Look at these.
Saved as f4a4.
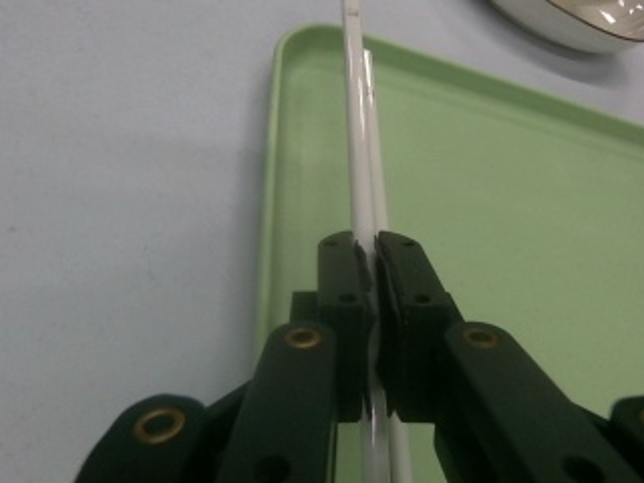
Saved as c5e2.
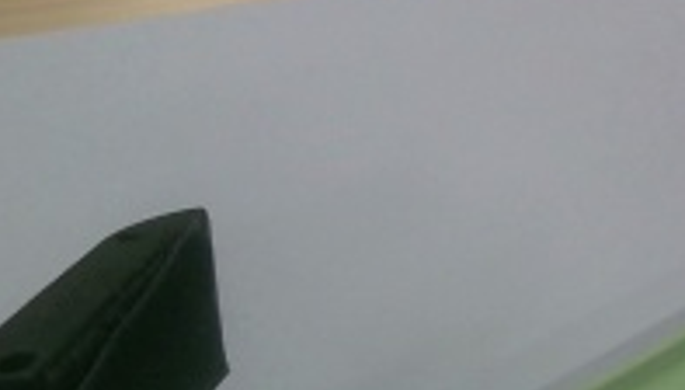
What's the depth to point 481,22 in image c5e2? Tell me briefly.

Around 36.3 cm.

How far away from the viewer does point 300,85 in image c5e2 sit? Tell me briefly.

Somewhere near 31.2 cm.

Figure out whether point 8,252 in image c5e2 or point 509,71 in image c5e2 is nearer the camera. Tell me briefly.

Point 8,252 in image c5e2 is nearer the lens.

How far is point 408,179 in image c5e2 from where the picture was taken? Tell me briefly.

Roughly 27.8 cm.

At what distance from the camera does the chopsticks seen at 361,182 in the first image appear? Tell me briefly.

11.6 cm, roughly.

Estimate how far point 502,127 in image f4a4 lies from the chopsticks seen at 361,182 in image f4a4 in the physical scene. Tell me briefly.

I get 14.5 cm.

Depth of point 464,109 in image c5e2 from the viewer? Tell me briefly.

Estimated at 31.1 cm.

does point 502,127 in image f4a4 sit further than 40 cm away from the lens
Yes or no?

No.

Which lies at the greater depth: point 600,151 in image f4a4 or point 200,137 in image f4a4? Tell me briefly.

It's point 600,151 in image f4a4.

